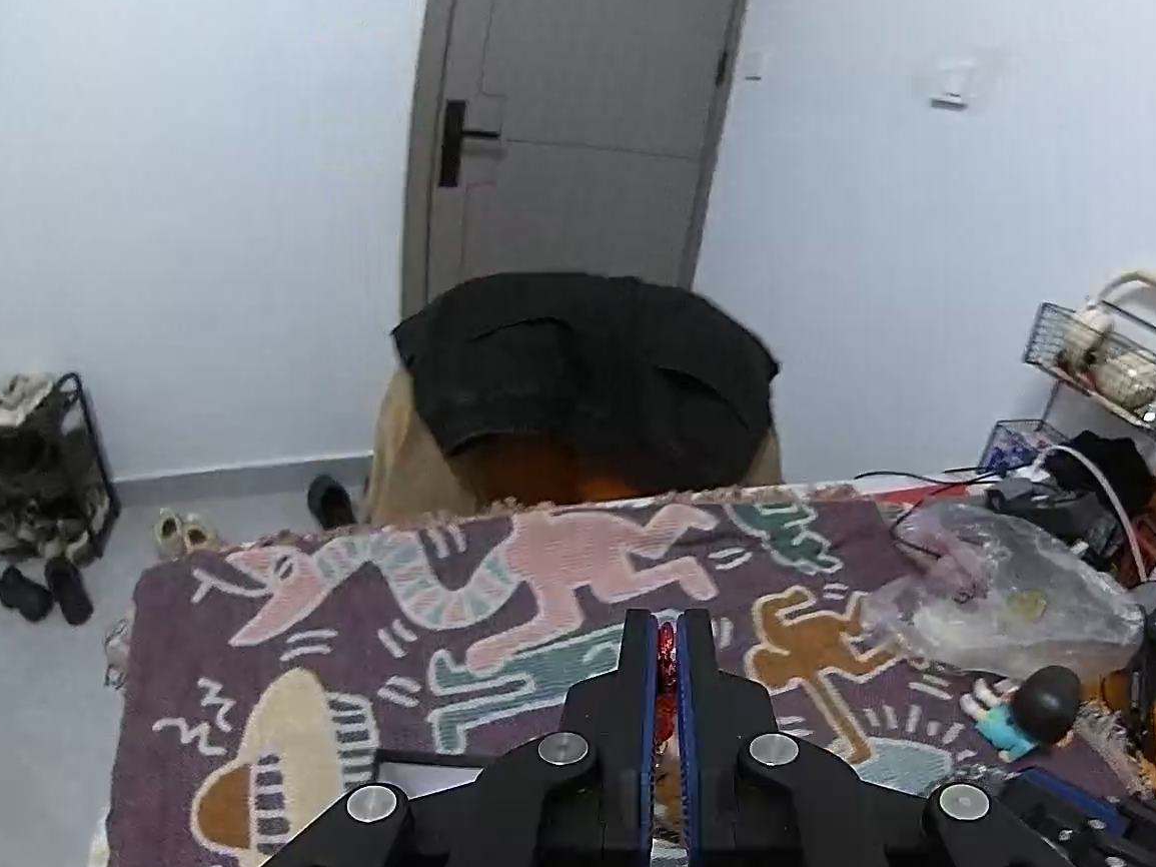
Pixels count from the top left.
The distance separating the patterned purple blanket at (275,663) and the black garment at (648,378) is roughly 52.5 centimeters.
